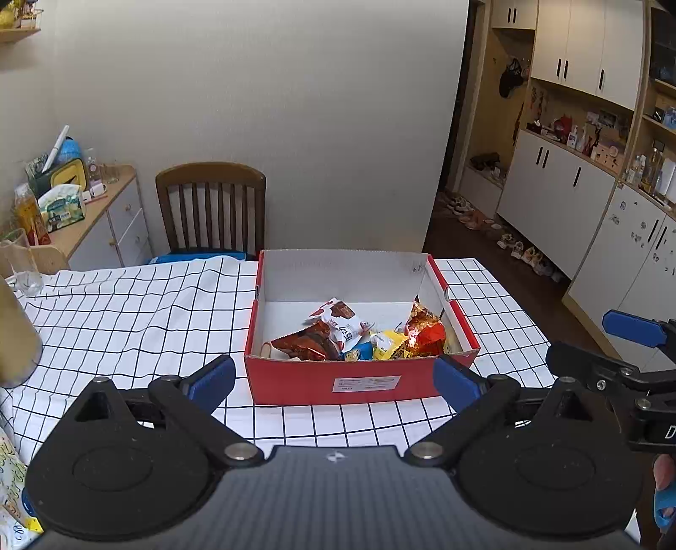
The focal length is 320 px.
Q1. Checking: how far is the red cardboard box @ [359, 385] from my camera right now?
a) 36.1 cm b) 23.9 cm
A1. a) 36.1 cm

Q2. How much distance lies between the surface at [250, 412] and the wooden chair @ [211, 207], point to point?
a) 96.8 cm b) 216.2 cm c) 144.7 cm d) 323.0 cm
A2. a) 96.8 cm

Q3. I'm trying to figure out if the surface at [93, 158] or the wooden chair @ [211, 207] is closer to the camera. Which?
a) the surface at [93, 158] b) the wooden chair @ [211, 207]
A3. a) the surface at [93, 158]

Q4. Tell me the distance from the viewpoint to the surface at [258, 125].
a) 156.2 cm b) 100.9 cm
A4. b) 100.9 cm

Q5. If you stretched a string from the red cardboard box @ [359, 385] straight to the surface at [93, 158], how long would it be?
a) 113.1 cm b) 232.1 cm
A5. a) 113.1 cm

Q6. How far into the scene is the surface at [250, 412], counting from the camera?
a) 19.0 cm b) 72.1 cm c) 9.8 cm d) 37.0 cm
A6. d) 37.0 cm

